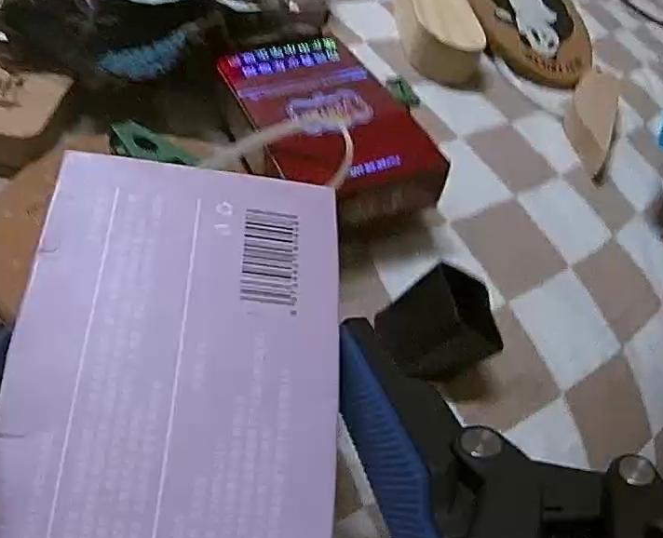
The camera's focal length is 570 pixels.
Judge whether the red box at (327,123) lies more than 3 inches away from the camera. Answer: yes
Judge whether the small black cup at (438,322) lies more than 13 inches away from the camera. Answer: no
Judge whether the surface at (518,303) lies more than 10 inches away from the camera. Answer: no
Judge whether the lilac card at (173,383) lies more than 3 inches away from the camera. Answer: yes
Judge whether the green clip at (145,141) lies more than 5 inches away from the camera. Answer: yes
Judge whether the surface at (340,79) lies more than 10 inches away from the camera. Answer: no
